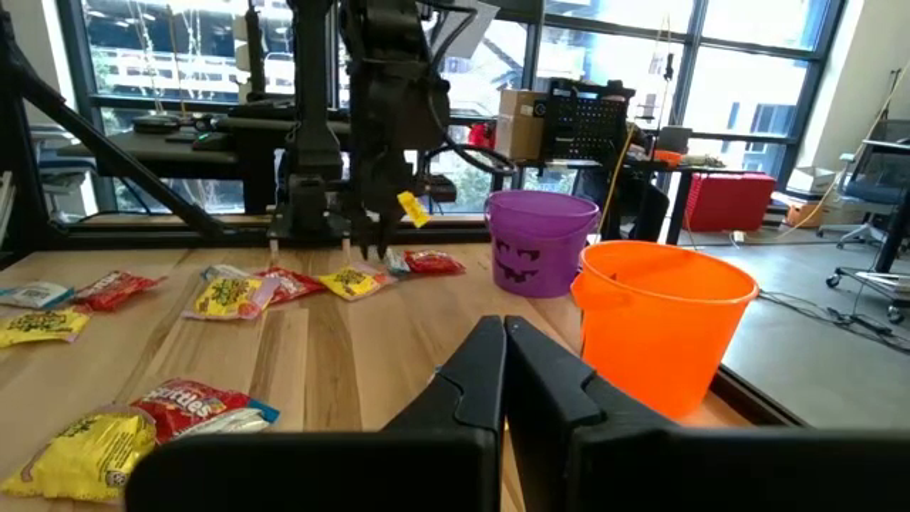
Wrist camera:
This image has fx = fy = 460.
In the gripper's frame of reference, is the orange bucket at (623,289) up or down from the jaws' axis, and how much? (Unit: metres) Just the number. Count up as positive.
-0.091

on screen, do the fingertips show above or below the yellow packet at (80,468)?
above

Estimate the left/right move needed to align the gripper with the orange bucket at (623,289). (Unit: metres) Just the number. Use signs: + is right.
+0.109

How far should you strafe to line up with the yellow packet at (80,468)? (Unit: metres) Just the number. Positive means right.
-0.237

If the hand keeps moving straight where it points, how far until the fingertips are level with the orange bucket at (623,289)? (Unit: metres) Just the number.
0.223

